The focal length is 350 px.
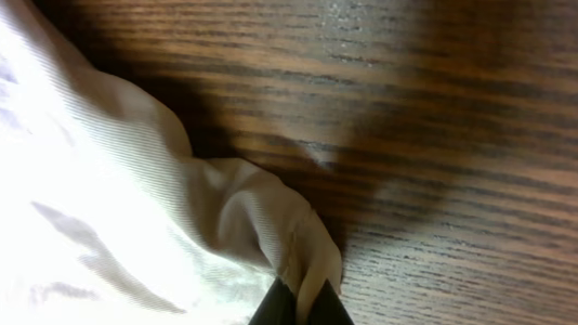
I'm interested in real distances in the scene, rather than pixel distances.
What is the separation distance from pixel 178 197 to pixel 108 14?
0.047 meters

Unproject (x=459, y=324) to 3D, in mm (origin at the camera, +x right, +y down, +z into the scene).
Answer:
(50, 48, 100)

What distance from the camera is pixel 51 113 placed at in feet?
0.307

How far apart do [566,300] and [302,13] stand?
9.5cm

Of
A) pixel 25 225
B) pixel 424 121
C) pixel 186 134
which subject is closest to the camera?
pixel 424 121

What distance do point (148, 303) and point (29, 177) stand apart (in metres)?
0.059

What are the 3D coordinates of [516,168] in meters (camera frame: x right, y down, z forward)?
(0.049, 0.001, 0.073)

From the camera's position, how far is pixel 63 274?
14.0 cm

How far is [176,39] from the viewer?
0.271ft

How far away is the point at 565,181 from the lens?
0.235 feet

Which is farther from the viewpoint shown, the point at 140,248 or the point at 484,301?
the point at 140,248

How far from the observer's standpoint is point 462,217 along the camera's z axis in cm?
8.3

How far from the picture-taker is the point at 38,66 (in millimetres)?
84

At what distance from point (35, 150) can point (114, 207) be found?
0.029 metres

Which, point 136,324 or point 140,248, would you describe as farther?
point 136,324

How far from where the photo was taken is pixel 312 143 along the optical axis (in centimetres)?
8.5

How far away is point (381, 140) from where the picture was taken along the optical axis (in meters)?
0.080

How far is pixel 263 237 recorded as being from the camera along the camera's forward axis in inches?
3.54

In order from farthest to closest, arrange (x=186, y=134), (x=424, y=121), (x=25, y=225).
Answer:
(x=25, y=225) > (x=186, y=134) > (x=424, y=121)

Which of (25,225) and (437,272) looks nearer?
(437,272)

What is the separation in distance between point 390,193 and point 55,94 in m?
0.084

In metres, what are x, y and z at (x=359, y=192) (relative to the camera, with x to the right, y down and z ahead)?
(0.018, 0.008, 0.088)

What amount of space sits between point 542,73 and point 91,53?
10.3 centimetres
